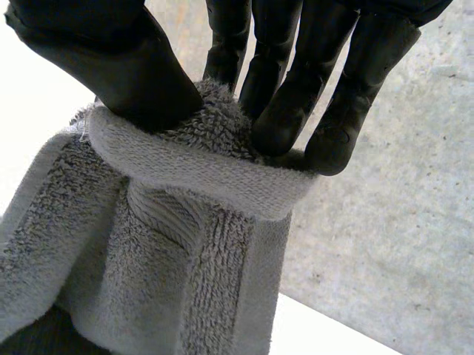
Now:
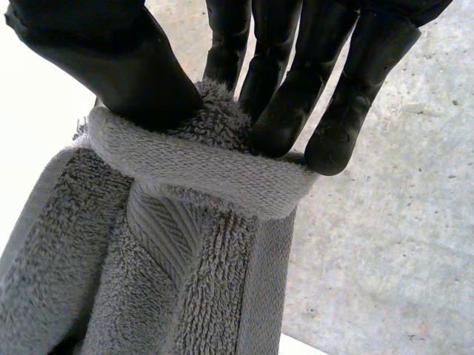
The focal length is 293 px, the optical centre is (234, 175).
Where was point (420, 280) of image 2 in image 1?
[432, 252]
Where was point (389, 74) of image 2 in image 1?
[422, 32]
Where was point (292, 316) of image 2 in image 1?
[298, 281]
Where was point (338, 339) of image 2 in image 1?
[342, 305]
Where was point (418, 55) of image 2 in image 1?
[457, 10]
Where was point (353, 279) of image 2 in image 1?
[362, 247]
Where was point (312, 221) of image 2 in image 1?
[325, 187]
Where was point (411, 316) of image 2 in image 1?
[419, 286]
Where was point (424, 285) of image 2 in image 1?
[436, 256]
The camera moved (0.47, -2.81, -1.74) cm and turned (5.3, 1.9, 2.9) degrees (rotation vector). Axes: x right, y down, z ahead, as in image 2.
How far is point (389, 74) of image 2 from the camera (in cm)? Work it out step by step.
Same point in image 1: (422, 32)
Lens distortion: small
Without the rotation = (422, 32) rotated by (-5.3, -1.9, -2.9) degrees = (395, 58)
Shift in y = 58 - 74 = -16 px
Pixels from centre = 58 - 175 = -117 px
Depth = (focal length * move down - pixels from centre * move ahead) / shift = (293 * (-2.81) - (-117) * (-1.74)) / (-16) = (-823.33 - 203.58) / (-16) = -1026.91 / (-16) = 64.2 cm
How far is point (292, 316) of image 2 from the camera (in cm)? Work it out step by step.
Same point in image 1: (298, 281)
Lens distortion: small
Without the rotation = (298, 281) rotated by (-5.3, -1.9, -2.9) degrees = (296, 309)
Shift in y = 309 - 316 = -7 px, too small to triangulate
Estimated depth ~ 67.8 cm
